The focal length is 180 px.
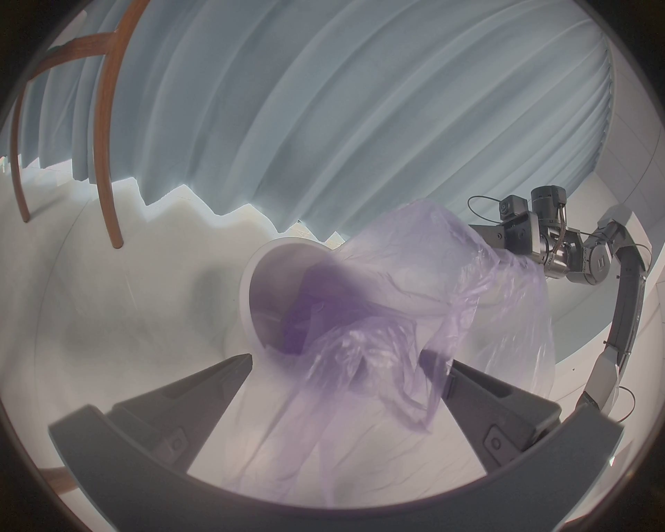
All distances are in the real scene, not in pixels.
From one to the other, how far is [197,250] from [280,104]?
379 millimetres

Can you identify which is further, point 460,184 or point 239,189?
point 460,184

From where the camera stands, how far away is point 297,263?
0.976 feet

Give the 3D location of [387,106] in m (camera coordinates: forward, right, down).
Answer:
(0.315, 0.126, -0.365)

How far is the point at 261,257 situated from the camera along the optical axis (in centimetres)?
19.9

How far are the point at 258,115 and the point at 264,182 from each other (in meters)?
0.224

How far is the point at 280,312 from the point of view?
1.285ft

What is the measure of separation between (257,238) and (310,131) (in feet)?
1.111

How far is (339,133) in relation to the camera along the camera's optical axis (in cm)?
37.4

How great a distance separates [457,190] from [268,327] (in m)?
0.872

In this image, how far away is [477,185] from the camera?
62.3 centimetres

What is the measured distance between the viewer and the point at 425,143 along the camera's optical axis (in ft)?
1.345

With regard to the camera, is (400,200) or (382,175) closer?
(382,175)

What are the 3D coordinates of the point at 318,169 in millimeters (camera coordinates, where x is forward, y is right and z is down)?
(434, -34, -252)

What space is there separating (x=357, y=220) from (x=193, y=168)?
601mm

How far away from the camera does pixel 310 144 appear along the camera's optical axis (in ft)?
1.336

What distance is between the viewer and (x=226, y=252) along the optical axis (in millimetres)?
428

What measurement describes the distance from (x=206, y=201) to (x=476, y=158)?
39.18 inches

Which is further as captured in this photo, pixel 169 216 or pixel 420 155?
pixel 420 155

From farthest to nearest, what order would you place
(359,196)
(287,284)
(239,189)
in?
1. (359,196)
2. (239,189)
3. (287,284)

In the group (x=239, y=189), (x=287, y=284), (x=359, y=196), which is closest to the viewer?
(x=287, y=284)

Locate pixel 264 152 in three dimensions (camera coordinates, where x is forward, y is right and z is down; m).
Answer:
(0.391, -0.169, -0.287)

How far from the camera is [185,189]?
0.420 metres
